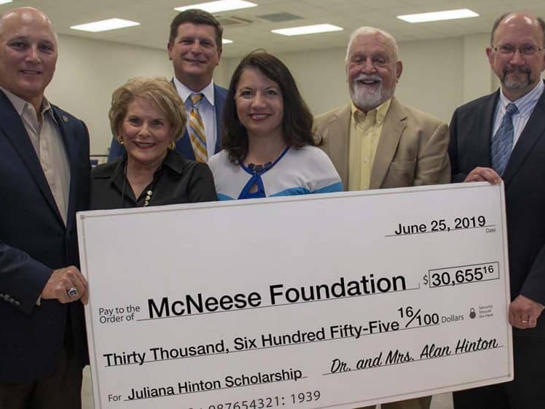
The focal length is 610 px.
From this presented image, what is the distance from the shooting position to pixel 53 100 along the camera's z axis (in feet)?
44.0

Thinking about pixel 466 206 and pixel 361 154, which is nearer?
pixel 466 206

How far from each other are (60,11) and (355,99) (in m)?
9.58

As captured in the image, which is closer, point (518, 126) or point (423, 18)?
point (518, 126)

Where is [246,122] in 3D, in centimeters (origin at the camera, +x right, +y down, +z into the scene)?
(-10, -30, 222)

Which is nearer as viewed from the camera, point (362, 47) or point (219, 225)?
point (219, 225)

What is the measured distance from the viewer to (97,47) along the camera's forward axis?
14.3 metres

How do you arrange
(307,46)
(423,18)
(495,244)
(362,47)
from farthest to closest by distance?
(307,46) > (423,18) > (362,47) > (495,244)

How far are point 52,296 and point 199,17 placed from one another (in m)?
1.48

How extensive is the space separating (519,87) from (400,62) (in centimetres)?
60

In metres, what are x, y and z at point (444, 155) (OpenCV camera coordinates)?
(0.68, -0.19, 2.40)

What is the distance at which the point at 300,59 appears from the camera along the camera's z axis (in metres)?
17.5

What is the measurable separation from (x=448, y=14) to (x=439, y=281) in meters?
11.0

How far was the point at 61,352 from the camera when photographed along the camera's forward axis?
6.51 feet

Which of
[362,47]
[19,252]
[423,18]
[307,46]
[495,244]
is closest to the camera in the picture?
[19,252]

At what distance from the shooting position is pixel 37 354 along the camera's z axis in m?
1.88

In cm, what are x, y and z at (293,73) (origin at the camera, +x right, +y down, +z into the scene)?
(8, -52, 239)

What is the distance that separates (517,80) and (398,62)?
56 cm

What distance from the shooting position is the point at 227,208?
187cm

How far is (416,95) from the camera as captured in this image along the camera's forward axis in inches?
638

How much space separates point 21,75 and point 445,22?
40.3 feet

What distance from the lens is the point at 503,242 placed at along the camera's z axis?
208cm

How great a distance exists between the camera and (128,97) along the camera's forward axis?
2.05m
